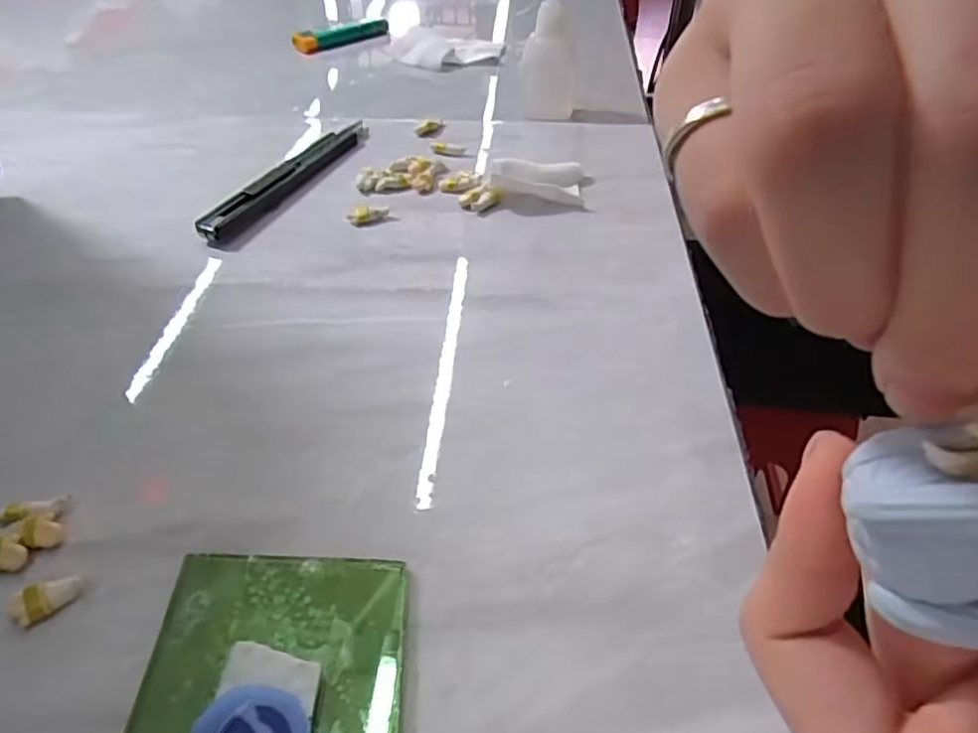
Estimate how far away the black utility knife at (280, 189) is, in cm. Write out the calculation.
Edge pixels: (201, 237), (362, 121)
True span across the line of sight: about 10.6 cm
Span in pixels = sqrt((362 - 201)^2 + (237 - 121)^2) = 198 px
Focal length: about 660 px
Depth = focal length * true span / span in pixels = 660 * 10.6 / 198 = 35.3 cm
